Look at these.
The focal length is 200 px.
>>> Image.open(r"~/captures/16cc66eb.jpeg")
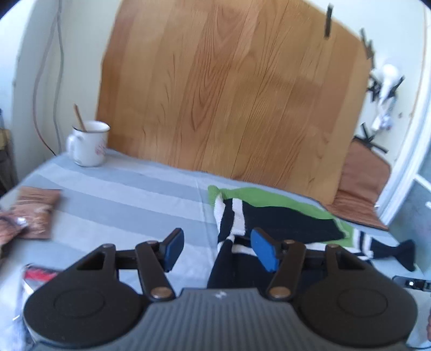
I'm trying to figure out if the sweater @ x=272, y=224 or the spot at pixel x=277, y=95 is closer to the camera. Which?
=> the sweater @ x=272, y=224
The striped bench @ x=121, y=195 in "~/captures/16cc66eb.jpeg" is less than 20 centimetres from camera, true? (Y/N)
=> N
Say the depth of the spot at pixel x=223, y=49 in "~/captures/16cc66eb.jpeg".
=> approx. 39.0 centimetres
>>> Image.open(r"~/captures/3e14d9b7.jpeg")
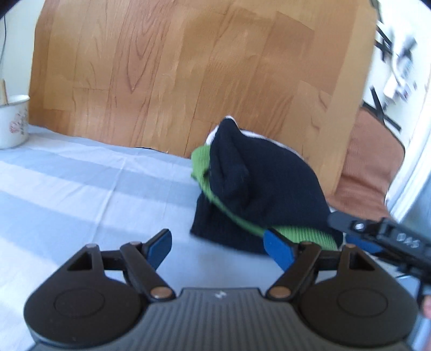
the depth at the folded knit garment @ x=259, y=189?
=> approx. 20.8 centimetres
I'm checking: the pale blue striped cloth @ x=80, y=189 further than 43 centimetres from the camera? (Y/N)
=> N
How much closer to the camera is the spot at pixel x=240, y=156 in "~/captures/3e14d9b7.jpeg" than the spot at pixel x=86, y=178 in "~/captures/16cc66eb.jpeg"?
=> 11.0 centimetres
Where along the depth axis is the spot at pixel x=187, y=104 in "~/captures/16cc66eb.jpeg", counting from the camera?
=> approx. 45.5 centimetres
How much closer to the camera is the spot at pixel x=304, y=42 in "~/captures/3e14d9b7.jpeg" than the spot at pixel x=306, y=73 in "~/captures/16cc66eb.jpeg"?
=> 14.9 centimetres
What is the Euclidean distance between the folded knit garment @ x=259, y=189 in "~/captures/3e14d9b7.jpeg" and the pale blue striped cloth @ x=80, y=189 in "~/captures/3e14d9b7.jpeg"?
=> approx. 21.0 centimetres
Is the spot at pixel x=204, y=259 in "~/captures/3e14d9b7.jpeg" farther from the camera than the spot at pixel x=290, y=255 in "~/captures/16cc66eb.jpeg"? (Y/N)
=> Y
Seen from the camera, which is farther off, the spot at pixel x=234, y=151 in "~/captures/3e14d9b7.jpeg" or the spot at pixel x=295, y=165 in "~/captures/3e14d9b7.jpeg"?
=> the spot at pixel x=295, y=165 in "~/captures/3e14d9b7.jpeg"
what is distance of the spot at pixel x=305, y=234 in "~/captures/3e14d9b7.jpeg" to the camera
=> approx. 19.3 centimetres
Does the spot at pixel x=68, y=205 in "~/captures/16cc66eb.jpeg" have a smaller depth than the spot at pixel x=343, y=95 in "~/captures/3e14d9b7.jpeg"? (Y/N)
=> Y
